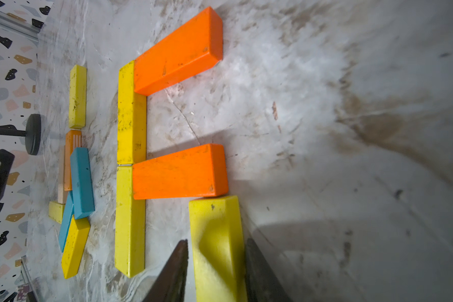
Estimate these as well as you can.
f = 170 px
in the cam frame, jaws up or down toward the yellow plank @ (216, 225)
Reply in plain English. Answer: Up.
